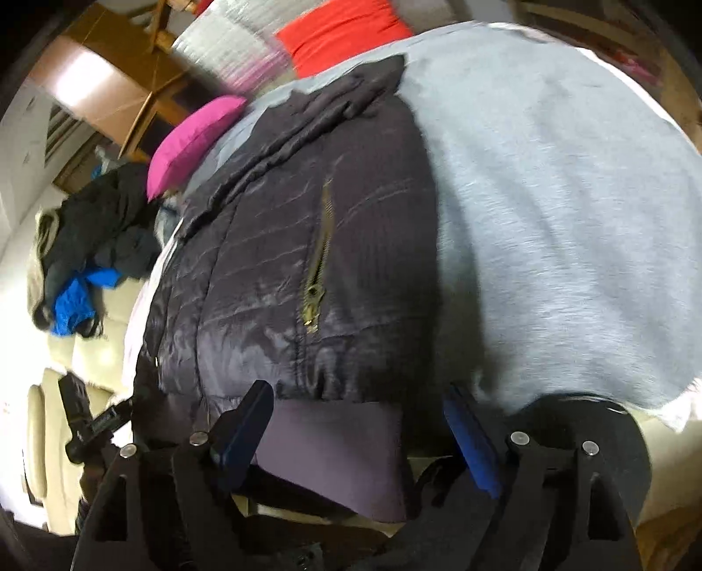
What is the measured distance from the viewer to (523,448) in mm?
64

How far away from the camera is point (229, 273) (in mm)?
268

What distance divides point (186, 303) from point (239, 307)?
168mm

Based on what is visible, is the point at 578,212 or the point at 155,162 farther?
the point at 155,162

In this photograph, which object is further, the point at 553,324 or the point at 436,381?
the point at 436,381

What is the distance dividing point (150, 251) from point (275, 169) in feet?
2.15

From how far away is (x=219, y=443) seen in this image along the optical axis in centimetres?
7.2

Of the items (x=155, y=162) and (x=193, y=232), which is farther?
(x=155, y=162)

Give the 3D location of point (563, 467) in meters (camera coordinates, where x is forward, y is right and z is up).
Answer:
(0.053, 0.063, -0.047)

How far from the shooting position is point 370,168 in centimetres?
19.6

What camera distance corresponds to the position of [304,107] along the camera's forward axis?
0.33m

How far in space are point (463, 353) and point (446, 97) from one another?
0.903 feet

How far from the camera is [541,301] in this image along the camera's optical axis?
12.9cm

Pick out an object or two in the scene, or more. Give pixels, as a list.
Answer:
- ribbed hem band (338, 447)

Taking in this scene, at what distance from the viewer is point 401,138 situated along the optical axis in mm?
189

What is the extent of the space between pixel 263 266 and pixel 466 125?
227 mm

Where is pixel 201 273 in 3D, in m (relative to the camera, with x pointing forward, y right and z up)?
(0.342, -0.216, 0.052)

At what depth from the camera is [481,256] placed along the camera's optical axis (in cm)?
15.5
